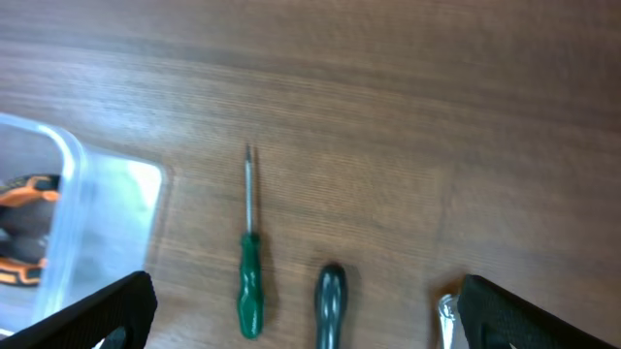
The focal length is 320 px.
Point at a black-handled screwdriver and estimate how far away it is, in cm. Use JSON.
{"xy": [331, 289], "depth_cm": 21.1}
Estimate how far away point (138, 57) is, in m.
0.25
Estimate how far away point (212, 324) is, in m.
0.23
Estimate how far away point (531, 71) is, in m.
0.22
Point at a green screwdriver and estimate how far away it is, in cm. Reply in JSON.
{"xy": [250, 289], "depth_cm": 21.9}
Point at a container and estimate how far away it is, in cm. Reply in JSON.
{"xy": [104, 211], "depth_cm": 24.4}
